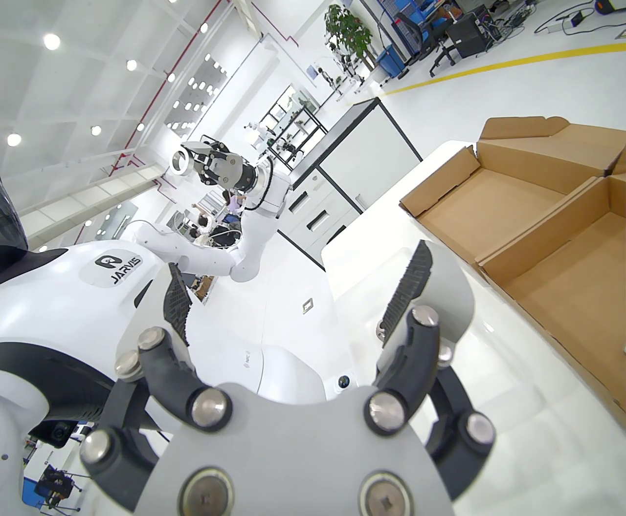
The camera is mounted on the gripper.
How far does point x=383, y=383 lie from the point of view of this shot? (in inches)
2.4 inches
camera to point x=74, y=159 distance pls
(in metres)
4.471 metres
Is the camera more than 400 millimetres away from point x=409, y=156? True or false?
true
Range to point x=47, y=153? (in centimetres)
388.6 centimetres
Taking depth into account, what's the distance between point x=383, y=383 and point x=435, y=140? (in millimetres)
2699 millimetres
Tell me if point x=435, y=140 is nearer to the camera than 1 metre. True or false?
false
